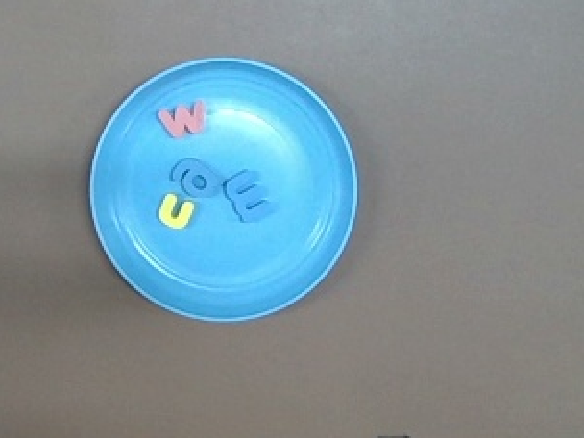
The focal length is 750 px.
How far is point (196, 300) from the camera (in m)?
0.57
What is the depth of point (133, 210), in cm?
57.1
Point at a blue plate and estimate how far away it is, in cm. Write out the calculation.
Position in the image: (223, 187)
Edges: (91, 189), (356, 189)
Apparent size = 356 − 91 = 265 px
True size ≈ 19.6 cm
Distance = focal length × true size / apparent size = 750 × 19.6 / 265 = 55.5 cm
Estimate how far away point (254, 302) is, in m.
0.57
